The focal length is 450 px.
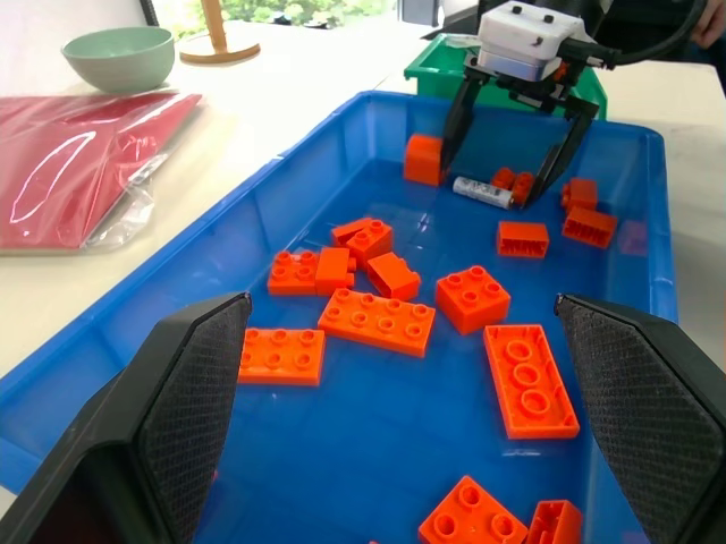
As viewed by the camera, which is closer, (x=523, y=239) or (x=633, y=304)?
(x=633, y=304)

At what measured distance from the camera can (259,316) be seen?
0.262m

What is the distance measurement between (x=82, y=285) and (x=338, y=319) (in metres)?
0.191

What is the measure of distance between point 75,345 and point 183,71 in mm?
581

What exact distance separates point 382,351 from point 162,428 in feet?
0.603

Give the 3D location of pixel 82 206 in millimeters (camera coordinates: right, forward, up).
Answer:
(-216, 340, 56)

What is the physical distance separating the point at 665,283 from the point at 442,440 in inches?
4.78

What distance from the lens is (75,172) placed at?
367mm

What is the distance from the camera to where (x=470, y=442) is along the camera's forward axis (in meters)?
0.200

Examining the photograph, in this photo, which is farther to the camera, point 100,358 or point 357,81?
point 357,81

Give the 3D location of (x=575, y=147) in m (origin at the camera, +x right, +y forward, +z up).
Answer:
(0.148, 0.301, 0.090)

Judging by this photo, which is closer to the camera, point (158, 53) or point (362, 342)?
point (362, 342)

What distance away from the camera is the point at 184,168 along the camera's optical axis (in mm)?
418

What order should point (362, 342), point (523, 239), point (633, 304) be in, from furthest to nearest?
point (523, 239), point (362, 342), point (633, 304)

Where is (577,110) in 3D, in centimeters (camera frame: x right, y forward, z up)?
(14.8, 29.7, 11.5)

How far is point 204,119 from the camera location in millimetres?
502

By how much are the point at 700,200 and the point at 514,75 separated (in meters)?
0.206

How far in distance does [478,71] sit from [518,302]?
0.534ft

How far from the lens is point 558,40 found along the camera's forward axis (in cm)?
23.6

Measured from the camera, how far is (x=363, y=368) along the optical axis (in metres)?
0.232

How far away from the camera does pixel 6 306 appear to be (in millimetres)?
290

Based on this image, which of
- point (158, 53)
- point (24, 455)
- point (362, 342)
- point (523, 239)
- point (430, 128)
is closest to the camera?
point (24, 455)

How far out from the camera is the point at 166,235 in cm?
33.9
